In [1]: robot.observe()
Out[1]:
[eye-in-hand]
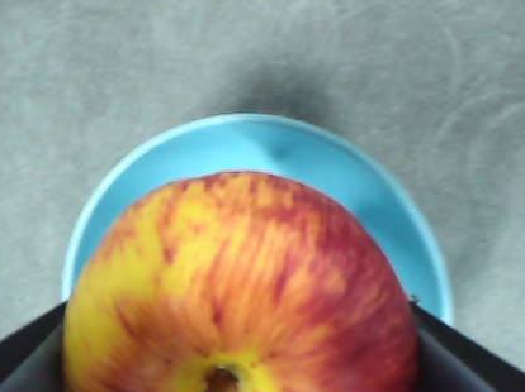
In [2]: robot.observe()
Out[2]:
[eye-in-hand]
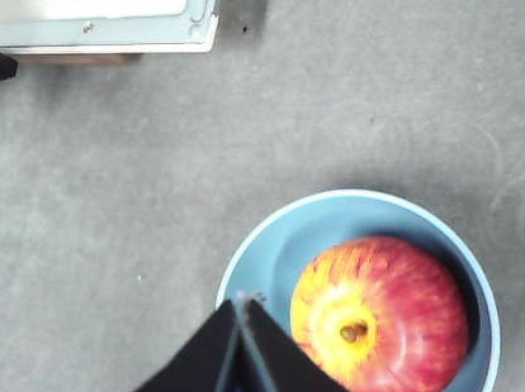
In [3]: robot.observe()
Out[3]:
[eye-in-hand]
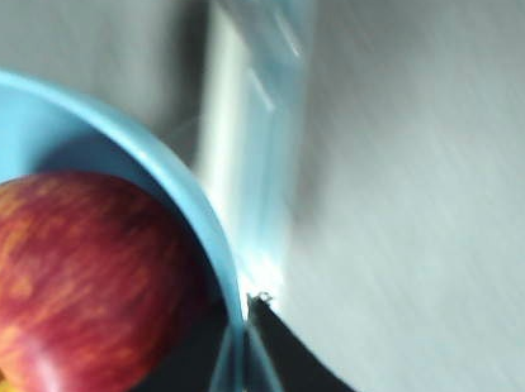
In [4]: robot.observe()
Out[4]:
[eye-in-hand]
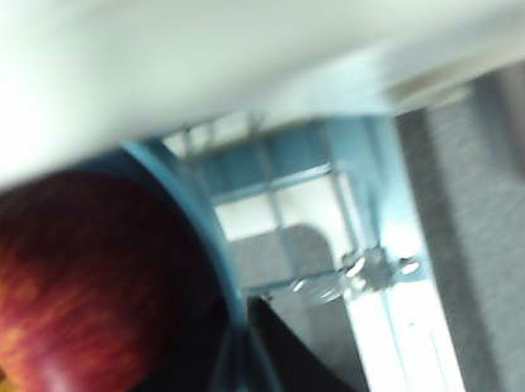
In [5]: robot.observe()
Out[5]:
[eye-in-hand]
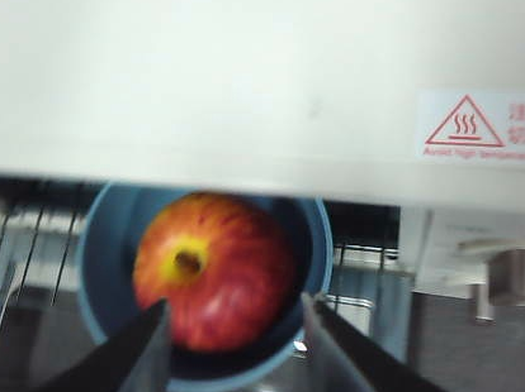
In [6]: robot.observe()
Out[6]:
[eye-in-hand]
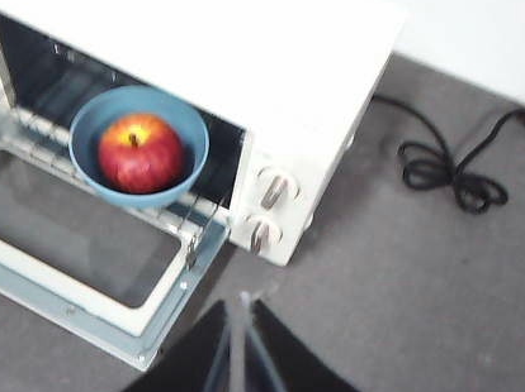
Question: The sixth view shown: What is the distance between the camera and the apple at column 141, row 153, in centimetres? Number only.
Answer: 47.3

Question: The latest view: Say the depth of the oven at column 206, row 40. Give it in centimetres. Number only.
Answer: 47.6

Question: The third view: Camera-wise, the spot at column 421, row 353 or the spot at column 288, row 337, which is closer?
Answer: spot at column 288, row 337

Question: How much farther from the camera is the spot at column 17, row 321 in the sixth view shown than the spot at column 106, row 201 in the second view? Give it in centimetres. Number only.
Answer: 15.7

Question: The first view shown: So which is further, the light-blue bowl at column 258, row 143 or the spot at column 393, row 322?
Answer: light-blue bowl at column 258, row 143

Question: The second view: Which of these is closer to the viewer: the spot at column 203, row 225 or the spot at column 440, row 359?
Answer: spot at column 440, row 359

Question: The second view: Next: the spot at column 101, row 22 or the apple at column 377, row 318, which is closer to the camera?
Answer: apple at column 377, row 318

